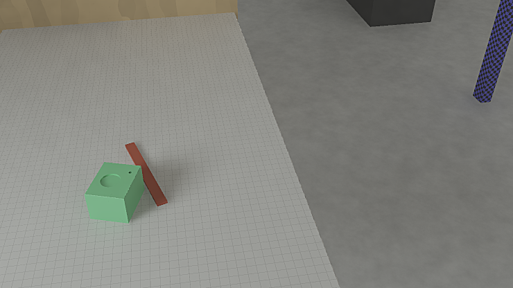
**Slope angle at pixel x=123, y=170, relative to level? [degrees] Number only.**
0

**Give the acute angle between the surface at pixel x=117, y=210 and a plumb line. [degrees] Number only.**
0

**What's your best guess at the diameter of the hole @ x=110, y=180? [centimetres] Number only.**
4

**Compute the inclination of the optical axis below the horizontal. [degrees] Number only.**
37

